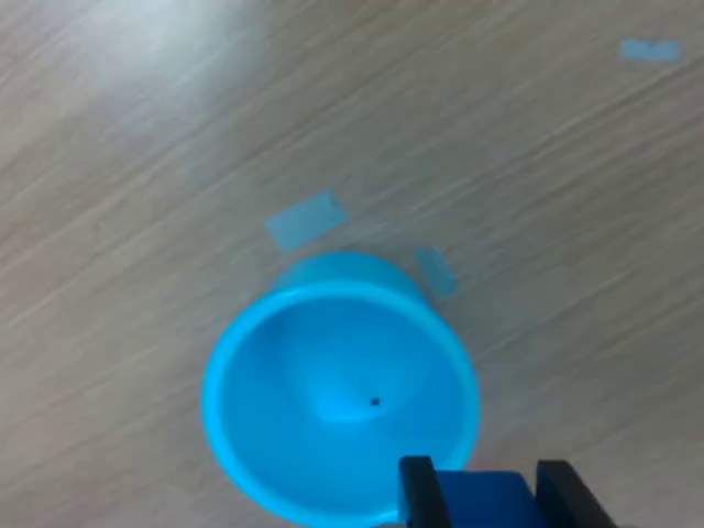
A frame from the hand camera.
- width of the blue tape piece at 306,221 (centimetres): 1.7
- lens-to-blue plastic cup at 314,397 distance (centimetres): 31.4
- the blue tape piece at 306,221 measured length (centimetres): 3.3
